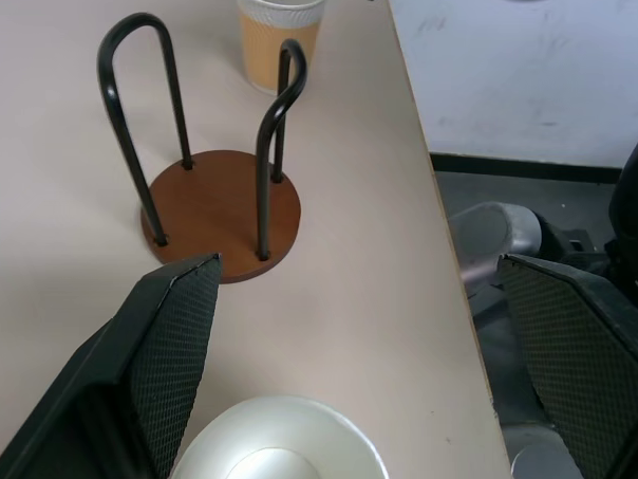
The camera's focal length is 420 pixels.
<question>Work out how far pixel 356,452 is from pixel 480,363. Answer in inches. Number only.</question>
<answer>5.5</answer>
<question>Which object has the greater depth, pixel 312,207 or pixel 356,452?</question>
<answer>pixel 312,207</answer>
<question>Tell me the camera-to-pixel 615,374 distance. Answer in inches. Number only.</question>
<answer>2.5</answer>
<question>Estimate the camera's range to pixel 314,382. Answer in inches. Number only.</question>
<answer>9.5</answer>
